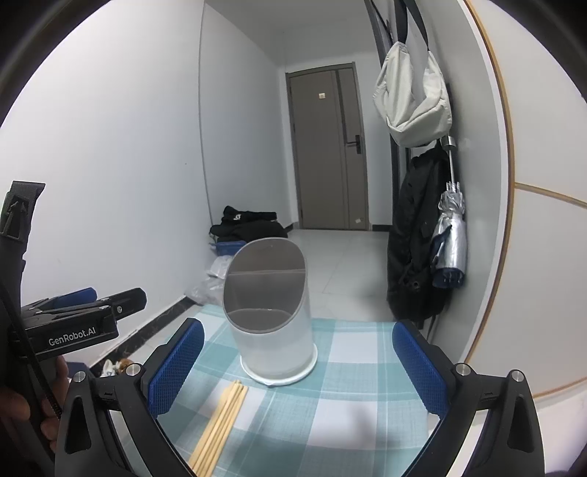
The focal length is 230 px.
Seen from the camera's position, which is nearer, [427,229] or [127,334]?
[427,229]

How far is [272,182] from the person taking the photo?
2.254m

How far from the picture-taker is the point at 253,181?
191.6cm

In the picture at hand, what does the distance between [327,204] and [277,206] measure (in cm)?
60.8

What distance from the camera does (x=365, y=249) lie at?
196.2 cm

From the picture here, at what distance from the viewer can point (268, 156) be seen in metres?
2.137

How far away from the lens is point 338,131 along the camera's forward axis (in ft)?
7.351

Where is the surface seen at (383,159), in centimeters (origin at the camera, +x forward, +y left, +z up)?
(217.5, -91.2, 102.8)

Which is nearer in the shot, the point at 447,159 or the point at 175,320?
the point at 447,159

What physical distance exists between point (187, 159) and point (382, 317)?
1414 mm

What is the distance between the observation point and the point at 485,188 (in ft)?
0.936

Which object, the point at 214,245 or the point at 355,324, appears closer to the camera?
the point at 355,324

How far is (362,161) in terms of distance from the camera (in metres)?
2.277

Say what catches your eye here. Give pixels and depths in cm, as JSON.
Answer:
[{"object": "holder", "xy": [271, 312], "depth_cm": 26.0}]

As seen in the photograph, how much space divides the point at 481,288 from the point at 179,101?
1.606 m

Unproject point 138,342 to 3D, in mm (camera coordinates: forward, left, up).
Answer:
(874, 820, -451)

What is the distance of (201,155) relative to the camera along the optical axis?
1.273m

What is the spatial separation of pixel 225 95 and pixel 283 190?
51.14 inches
